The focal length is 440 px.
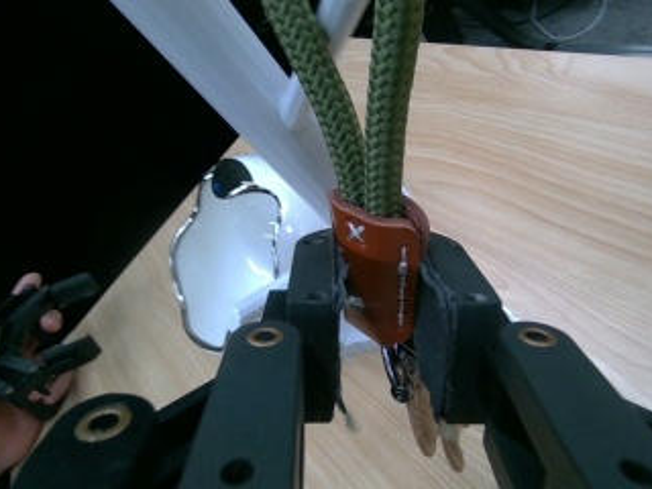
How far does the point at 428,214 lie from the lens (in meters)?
0.319

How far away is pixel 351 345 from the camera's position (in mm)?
286

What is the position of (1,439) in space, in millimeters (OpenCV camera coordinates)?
(-286, 172, 396)

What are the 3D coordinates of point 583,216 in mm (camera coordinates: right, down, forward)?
(151, -16, 255)

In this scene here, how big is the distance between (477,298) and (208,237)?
11.24 inches

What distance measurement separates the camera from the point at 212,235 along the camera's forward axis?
0.338m

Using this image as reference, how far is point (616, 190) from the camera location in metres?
0.252

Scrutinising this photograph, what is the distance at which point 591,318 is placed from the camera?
22.4cm

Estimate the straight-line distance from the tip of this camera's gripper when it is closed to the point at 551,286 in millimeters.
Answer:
176

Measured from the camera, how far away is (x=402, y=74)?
7.3 cm

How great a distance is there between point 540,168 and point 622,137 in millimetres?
49

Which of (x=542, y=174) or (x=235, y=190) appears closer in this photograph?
(x=235, y=190)

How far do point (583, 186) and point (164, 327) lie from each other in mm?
377

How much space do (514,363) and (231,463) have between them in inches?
1.68

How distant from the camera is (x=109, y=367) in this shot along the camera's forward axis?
0.450 metres

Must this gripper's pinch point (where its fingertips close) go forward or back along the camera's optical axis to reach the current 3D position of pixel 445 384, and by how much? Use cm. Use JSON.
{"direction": "back", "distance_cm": 3.3}

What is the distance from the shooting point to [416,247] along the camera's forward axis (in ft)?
0.282

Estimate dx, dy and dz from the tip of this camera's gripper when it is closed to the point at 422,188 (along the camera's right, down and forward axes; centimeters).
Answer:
(6.2, -4.9, 22.6)

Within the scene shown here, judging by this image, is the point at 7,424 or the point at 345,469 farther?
the point at 7,424

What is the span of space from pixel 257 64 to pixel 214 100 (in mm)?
15

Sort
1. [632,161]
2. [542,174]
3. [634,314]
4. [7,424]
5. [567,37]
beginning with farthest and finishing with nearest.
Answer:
[567,37] → [7,424] → [542,174] → [632,161] → [634,314]

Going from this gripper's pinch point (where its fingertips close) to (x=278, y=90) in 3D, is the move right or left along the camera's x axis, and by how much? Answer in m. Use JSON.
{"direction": "left", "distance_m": 0.025}

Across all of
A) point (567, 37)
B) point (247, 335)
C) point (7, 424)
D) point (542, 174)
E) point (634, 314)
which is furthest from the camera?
point (567, 37)

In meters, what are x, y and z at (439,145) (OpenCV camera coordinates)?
(0.091, -0.079, 0.353)

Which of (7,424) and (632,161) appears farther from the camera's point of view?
(7,424)

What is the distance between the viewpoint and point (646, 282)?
8.60 inches
